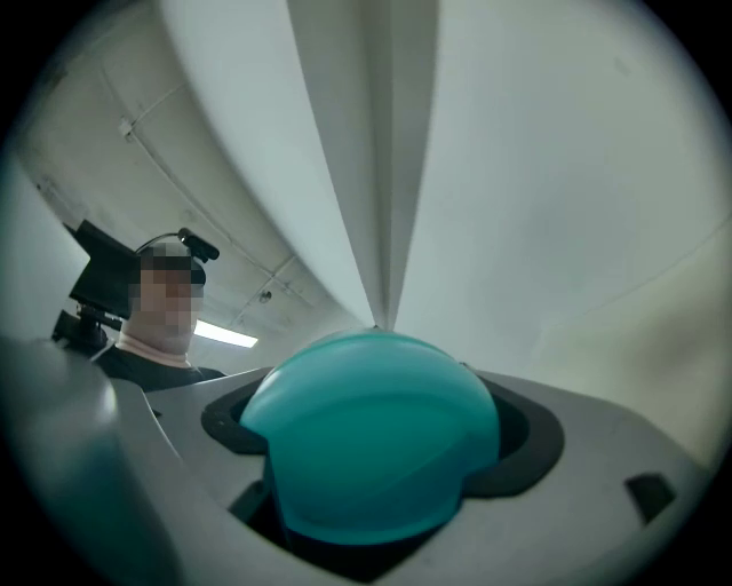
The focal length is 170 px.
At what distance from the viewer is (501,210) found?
29.3 centimetres

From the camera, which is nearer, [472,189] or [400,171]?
[472,189]

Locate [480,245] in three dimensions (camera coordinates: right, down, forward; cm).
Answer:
(28.2, -11.1, 40.1)

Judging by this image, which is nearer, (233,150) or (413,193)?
(413,193)

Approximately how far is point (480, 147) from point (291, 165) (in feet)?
1.612

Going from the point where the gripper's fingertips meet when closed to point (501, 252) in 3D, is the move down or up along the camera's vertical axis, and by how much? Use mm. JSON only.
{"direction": "up", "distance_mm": 142}

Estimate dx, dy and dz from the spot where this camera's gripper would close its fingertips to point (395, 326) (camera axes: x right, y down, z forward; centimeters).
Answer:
(28.1, 41.1, 193.8)

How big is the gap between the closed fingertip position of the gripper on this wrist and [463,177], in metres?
0.397

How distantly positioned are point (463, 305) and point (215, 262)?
98.08 inches

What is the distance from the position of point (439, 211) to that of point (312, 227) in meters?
0.551

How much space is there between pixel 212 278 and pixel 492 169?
8.697 ft

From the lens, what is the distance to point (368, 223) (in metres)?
0.598

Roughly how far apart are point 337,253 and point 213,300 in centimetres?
225.1

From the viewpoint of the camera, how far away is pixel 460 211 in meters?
0.373

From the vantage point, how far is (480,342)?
800 mm

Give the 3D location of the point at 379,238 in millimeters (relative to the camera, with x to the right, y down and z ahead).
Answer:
(29, -217, 738)

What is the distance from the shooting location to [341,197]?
1.360ft

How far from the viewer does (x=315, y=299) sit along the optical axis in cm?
341.7

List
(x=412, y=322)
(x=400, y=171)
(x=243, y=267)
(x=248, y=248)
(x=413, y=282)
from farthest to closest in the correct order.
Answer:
(x=243, y=267) → (x=248, y=248) → (x=412, y=322) → (x=413, y=282) → (x=400, y=171)

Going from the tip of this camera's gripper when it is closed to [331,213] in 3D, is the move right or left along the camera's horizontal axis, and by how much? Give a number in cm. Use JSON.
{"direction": "left", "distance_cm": 11.8}

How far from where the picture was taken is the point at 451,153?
0.278 m

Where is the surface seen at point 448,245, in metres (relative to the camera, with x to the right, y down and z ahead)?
(0.230, -0.129, 0.489)

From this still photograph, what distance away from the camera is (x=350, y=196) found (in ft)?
1.438

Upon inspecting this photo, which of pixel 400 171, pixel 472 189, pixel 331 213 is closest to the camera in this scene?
pixel 472 189

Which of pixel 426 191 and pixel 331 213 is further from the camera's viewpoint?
pixel 331 213

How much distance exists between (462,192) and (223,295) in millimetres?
2762

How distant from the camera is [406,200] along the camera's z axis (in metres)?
0.471
